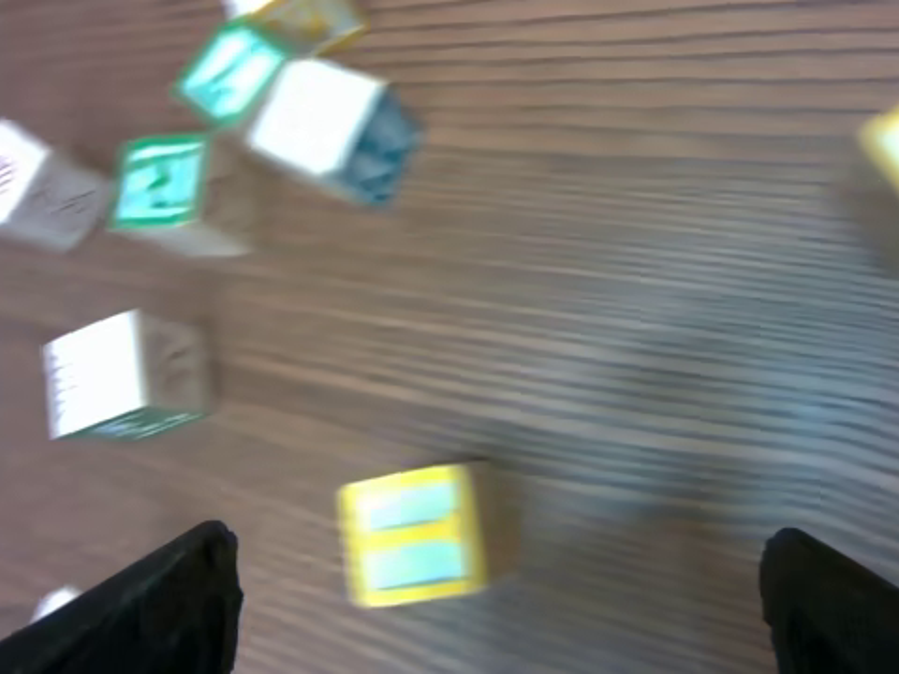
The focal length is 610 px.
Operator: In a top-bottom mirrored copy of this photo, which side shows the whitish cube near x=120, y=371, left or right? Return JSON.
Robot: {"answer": "left"}
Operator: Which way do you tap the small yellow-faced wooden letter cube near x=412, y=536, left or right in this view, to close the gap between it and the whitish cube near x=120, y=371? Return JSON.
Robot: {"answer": "left"}
